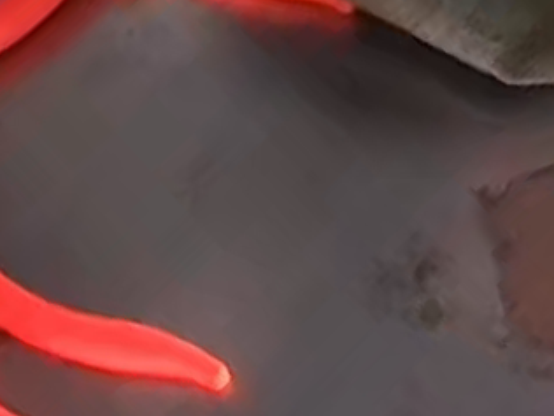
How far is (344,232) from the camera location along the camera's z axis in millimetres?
396

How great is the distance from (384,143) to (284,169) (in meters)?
0.042

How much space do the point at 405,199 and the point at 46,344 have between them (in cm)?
14.5

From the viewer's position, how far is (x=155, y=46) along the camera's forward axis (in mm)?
430

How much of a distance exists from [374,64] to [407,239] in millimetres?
87

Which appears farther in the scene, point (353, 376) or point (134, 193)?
point (134, 193)

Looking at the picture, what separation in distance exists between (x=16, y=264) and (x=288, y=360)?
4.42 inches

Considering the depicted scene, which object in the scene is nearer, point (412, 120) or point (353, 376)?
point (353, 376)

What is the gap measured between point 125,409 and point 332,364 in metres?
0.075

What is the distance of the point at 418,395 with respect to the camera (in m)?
0.362

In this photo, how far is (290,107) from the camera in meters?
0.423

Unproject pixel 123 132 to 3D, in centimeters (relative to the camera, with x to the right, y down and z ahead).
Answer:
(-6.3, -3.1, 42.1)

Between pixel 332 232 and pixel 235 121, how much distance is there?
0.064 metres

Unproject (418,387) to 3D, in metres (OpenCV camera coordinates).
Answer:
(0.050, 0.063, 0.363)

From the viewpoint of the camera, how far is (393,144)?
41.3cm

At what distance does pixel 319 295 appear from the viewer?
382 millimetres

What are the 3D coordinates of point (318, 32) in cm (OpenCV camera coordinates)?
(1.8, -7.5, 43.5)

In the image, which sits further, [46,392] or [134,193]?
[134,193]

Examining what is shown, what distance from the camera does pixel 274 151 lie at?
41.9 cm

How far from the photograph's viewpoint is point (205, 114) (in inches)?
16.67

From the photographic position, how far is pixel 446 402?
0.362 metres
